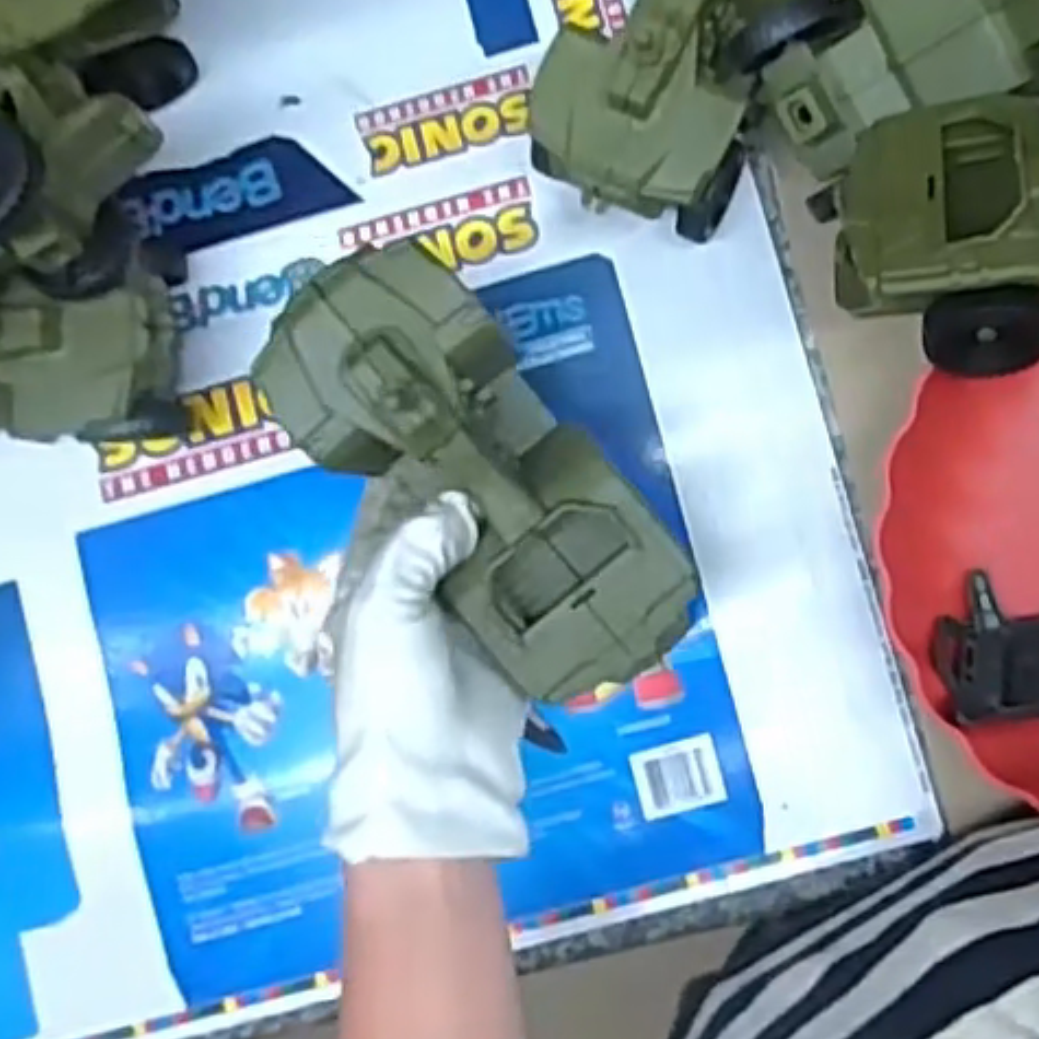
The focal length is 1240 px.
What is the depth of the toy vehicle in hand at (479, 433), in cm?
45.5
